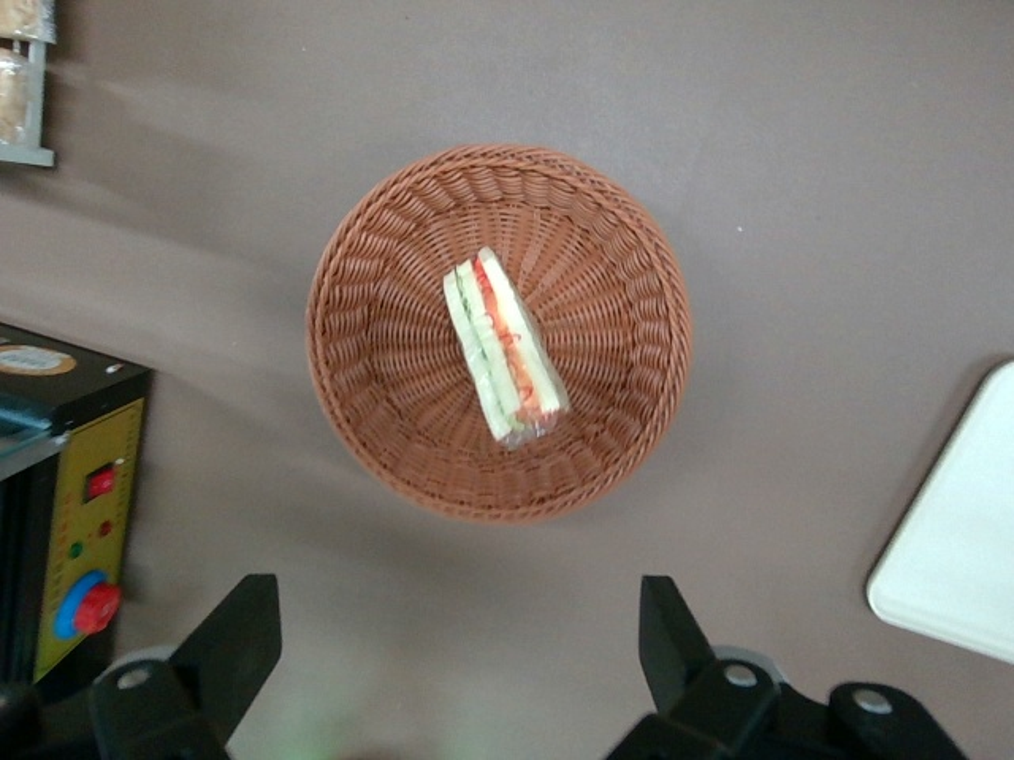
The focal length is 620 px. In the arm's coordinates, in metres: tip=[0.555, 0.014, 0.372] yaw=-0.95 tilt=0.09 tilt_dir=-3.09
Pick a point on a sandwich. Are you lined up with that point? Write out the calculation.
Sandwich: pixel (504, 353)
Going straight down, the gripper lands at: (509, 373)
Offset right in the picture: about -0.003 m
Offset up in the picture: about 0.012 m
Picture right, in the arm's axes = (cos(yaw), sin(yaw)) = (cos(-0.95), sin(-0.95)) = (0.582, -0.813)
Picture up, in the arm's axes = (-sin(yaw), cos(yaw)) = (0.813, 0.582)
Move = offset right * picture right + offset up * picture up = -0.003 * (0.582, -0.813) + 0.012 * (0.813, 0.582) = (0.008, 0.009) m
New position = tip + move = (0.555, 0.014) + (0.008, 0.009) = (0.563, 0.023) m
Distance to move = sqrt(0.008^2 + 0.009^2) = 0.012 m
Lined up (within 0.02 m)? 0.012 < 0.02, so yes
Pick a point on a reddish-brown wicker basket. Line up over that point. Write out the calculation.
Reddish-brown wicker basket: pixel (365, 317)
Going straight down, the gripper lands at: (509, 373)
Offset right in the picture: about -0.123 m
Offset up in the picture: about 0.028 m
Picture right, in the arm's axes = (cos(yaw), sin(yaw)) = (cos(-0.95), sin(-0.95)) = (0.582, -0.813)
Picture up, in the arm's axes = (-sin(yaw), cos(yaw)) = (0.813, 0.582)
Move = offset right * picture right + offset up * picture up = -0.123 * (0.582, -0.813) + 0.028 * (0.813, 0.582) = (-0.049, 0.116) m
New position = tip + move = (0.555, 0.014) + (-0.049, 0.116) = (0.506, 0.130) m
Distance to move = sqrt((-0.049)^2 + 0.116^2) = 0.126 m
Lined up before the move (within 0.02 m)? 0.126 >= 0.02, so no
